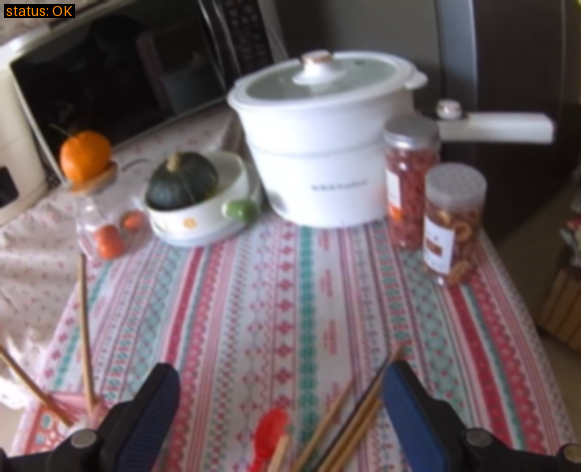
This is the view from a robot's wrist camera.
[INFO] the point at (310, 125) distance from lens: 35.8 centimetres
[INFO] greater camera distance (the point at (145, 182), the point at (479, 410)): The point at (145, 182)
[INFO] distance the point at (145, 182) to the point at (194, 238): 16.1 centimetres
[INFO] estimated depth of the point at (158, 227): 48.4 centimetres
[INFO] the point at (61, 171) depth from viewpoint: 53.1 centimetres
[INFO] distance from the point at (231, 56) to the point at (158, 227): 35.3 centimetres
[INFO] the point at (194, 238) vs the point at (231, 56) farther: The point at (231, 56)
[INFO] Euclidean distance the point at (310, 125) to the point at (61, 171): 46.2 centimetres
